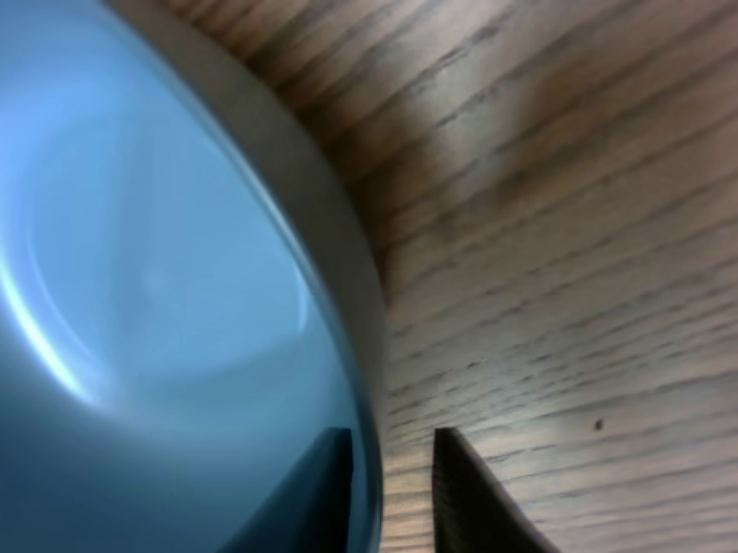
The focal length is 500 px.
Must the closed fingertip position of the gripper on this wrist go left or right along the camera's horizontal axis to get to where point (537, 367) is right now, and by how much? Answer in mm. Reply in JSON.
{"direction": "right", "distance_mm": 42}

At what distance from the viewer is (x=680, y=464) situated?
132mm

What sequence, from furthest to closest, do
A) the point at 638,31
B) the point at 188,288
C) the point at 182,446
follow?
the point at 182,446
the point at 188,288
the point at 638,31

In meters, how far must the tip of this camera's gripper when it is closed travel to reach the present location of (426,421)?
0.056

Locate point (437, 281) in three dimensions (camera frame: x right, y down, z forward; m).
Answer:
(0.018, 0.001, 0.130)

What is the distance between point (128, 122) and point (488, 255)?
0.097 m

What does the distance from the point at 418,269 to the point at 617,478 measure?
0.272 ft

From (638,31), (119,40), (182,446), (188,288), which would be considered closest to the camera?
(638,31)

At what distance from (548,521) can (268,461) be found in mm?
89

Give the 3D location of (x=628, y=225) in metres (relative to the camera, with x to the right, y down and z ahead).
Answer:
(0.059, -0.012, 0.112)

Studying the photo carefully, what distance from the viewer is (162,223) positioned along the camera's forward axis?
13.9 cm

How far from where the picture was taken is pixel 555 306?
124 millimetres

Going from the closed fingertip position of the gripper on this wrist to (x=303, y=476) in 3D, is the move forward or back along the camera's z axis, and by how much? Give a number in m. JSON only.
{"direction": "back", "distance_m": 0.023}

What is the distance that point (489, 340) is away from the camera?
0.434ft

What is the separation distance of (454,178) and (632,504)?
10.8cm

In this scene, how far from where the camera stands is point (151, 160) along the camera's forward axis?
0.131 m

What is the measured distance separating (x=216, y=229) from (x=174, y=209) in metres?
0.013

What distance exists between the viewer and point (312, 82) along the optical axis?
0.118 m

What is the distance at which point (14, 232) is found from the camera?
15.6 cm

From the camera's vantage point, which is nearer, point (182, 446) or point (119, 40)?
point (119, 40)

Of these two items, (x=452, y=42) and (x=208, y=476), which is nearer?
(x=452, y=42)

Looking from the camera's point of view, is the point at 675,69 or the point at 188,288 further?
the point at 188,288

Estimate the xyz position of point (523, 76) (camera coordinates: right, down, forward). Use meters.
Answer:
(0.033, -0.043, 0.106)

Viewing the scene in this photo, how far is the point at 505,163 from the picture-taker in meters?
0.114

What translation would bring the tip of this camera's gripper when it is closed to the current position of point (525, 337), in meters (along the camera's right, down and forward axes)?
(0.038, -0.019, 0.035)

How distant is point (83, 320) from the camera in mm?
163

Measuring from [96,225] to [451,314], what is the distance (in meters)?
0.105
